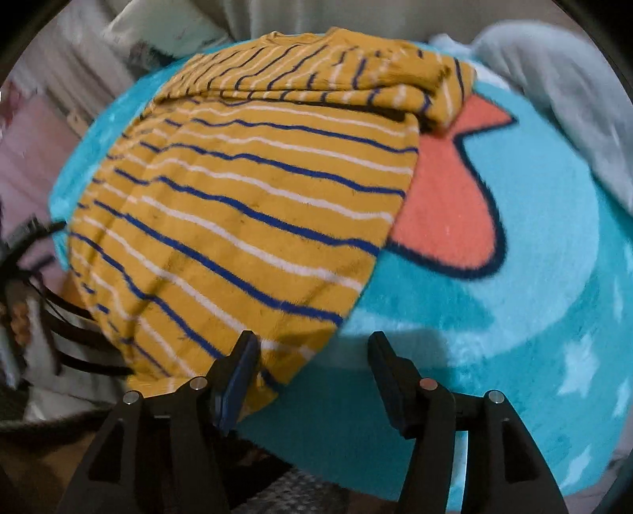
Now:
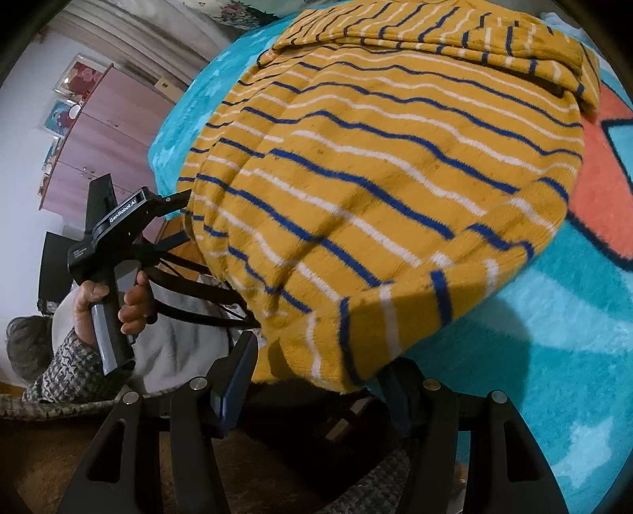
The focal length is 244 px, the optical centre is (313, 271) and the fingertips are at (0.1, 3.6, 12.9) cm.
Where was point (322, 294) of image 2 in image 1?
[159, 345]
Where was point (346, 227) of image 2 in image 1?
[169, 285]
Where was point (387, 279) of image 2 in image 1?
[199, 330]
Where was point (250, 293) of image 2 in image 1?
[117, 344]
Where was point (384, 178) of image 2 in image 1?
[193, 240]
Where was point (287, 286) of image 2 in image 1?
[136, 338]
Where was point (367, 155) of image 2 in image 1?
[185, 219]
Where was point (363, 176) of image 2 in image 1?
[178, 240]
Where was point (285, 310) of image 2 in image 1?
[139, 357]
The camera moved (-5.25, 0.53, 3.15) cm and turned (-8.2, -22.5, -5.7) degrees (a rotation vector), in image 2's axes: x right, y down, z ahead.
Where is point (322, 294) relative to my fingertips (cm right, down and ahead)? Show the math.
In image 1: (159, 345)
Lens distortion: too large to triangulate
Depth by eye ~ 13.7 cm
Right of the camera = (x - centre x) * depth / focal length = (322 - 313) * 13.7 / 244 = 0.5 cm
Down from the camera = (y - centre y) * depth / focal length = (294 - 271) * 13.7 / 244 = 1.3 cm
From the fingertips = (right, down, depth) - fingertips = (0.5, 1.3, 13.7) - (0.1, 3.6, 12.9) = (0.4, -2.3, 0.8) cm
Between the fingers? no
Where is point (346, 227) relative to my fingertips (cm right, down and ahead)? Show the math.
In image 1: (169, 285)
Lens distortion: too large to triangulate
Depth by eye ~ 13.6 cm
Right of the camera = (x - centre x) * depth / focal length = (346 - 313) * 13.6 / 244 = 1.8 cm
Down from the camera = (y - centre y) * depth / focal length = (227 - 271) * 13.6 / 244 = -2.5 cm
From the fingertips = (right, down, depth) - fingertips = (1.8, -2.5, 13.6) - (0.1, 3.6, 12.9) = (1.7, -6.1, 0.7) cm
Between the fingers? no
